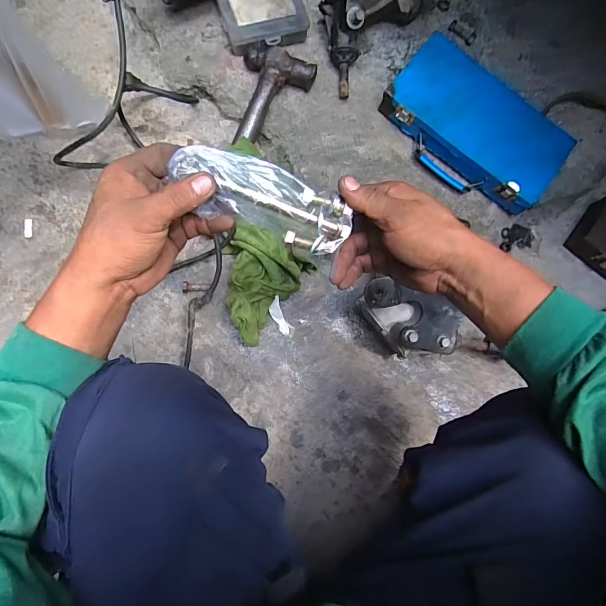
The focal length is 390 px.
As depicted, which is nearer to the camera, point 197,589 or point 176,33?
point 197,589

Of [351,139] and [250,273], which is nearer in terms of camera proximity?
[250,273]

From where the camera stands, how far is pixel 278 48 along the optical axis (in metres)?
0.648

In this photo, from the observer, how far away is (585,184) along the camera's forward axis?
0.755 m

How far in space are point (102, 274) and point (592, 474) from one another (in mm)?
372

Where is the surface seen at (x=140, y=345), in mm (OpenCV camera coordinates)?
(-261, 68, 633)

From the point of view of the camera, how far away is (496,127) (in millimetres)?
672

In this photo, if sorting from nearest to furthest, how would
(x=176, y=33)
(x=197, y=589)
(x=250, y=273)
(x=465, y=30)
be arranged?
1. (x=197, y=589)
2. (x=250, y=273)
3. (x=176, y=33)
4. (x=465, y=30)

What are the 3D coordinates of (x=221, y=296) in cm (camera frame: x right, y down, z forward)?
(-13.5, -1.0, 65.2)

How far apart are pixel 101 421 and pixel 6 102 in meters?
0.390

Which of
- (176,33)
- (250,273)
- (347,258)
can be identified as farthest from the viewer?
(176,33)

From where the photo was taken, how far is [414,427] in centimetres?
65.7

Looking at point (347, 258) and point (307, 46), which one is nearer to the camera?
point (347, 258)

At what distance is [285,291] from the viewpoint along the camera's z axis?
62.4 centimetres

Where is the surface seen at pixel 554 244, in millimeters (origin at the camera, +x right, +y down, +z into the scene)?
(473, -111, 740)

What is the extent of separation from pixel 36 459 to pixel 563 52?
1065mm

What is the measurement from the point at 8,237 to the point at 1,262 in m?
0.042

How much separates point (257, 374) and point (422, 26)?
71.6 cm

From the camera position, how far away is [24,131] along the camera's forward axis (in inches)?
18.76

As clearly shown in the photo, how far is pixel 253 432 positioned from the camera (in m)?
0.331

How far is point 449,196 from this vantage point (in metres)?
0.702

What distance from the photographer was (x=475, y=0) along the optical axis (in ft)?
2.572

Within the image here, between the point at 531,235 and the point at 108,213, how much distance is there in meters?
0.716
